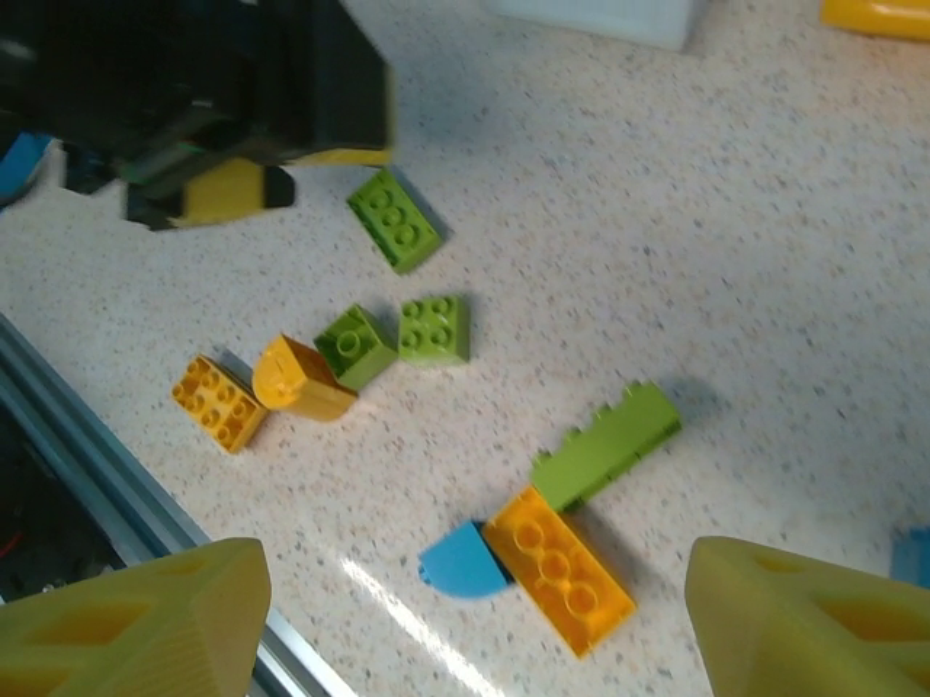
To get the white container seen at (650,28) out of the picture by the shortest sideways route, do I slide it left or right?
Right.

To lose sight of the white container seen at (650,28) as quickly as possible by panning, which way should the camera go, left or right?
Left.

